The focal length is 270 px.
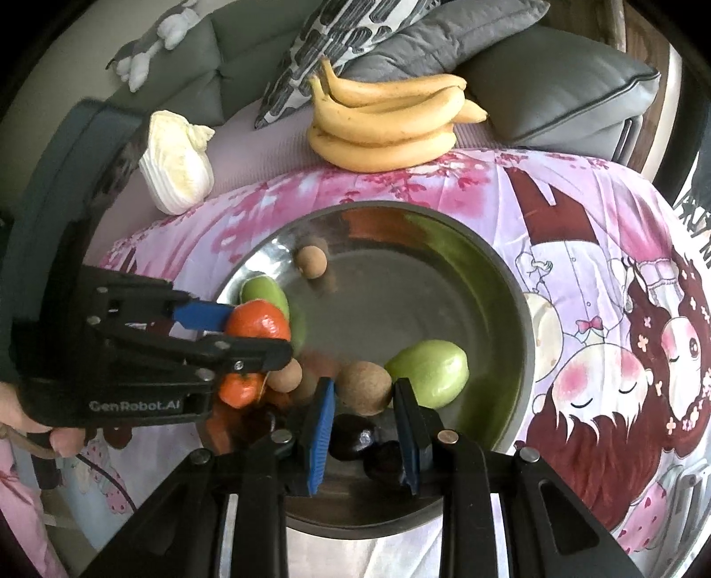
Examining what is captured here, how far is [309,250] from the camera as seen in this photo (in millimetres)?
219

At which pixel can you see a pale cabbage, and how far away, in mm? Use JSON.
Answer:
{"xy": [178, 165], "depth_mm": 302}

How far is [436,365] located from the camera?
5.46 inches

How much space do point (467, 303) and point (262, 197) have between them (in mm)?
269

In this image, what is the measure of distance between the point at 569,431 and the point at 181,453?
11.96 inches

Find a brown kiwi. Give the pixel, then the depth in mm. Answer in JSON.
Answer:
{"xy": [365, 387], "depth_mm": 116}

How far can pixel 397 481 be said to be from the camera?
128 millimetres

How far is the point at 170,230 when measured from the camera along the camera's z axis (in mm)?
345

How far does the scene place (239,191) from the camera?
336 millimetres

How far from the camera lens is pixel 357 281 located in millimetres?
218

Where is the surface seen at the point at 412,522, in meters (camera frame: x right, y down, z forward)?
(0.026, 0.103, 0.104)

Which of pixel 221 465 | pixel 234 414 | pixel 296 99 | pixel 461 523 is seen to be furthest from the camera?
pixel 296 99

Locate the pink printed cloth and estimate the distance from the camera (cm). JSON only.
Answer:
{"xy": [556, 214], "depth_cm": 20.2}

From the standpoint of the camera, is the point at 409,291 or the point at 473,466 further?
the point at 409,291

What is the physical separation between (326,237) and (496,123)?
29.5 cm

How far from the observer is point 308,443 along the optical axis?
0.078 meters

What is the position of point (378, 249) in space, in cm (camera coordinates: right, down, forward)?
(1.5, -5.3, 22.4)

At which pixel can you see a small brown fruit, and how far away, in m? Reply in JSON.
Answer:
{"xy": [312, 262], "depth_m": 0.217}

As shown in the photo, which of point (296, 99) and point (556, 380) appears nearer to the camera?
point (556, 380)

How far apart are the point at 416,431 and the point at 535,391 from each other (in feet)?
0.379

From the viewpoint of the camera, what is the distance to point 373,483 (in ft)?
0.476
